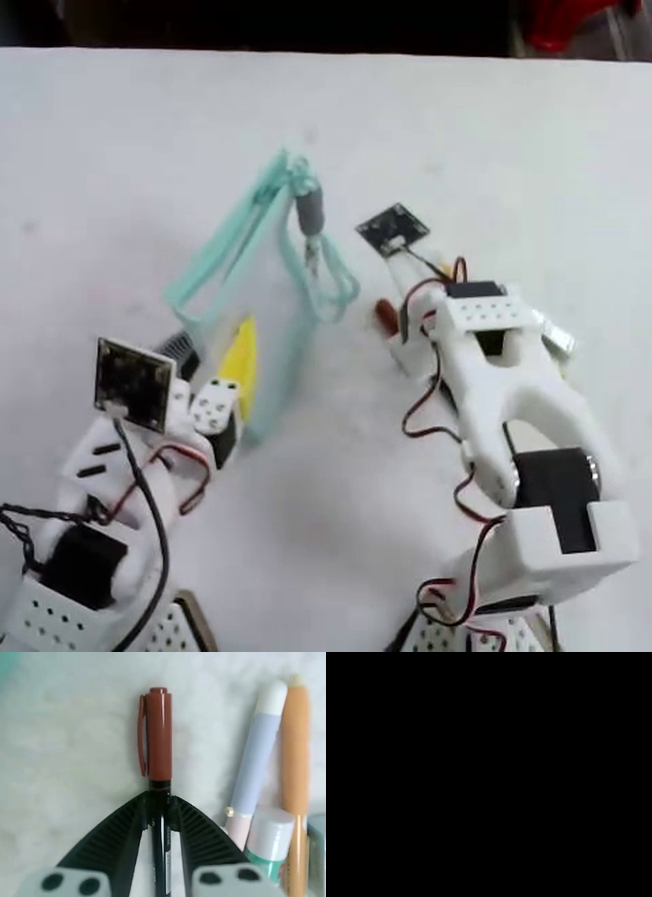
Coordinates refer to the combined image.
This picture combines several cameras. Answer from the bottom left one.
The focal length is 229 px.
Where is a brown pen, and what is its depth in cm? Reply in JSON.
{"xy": [155, 734], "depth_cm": 11.1}
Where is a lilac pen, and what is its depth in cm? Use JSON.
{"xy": [254, 759], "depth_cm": 11.5}
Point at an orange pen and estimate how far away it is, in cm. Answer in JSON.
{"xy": [295, 754], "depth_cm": 11.7}
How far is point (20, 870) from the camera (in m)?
0.13
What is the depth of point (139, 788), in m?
0.12
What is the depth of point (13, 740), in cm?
11.3
